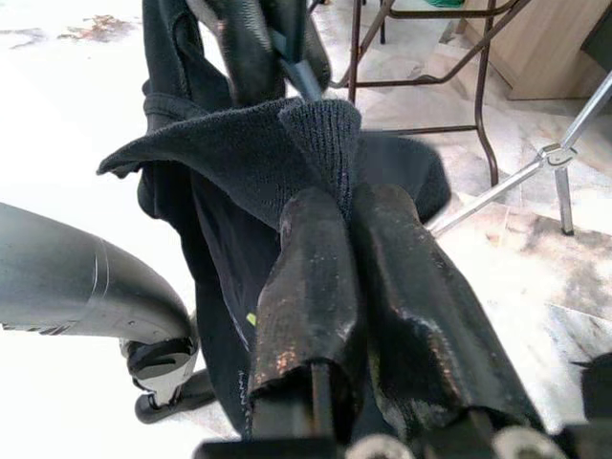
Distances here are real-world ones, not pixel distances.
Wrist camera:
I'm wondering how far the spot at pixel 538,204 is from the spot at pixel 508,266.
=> 27.6 cm
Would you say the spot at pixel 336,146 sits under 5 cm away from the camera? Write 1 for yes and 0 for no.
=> 0
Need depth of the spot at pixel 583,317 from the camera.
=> 92.5 cm
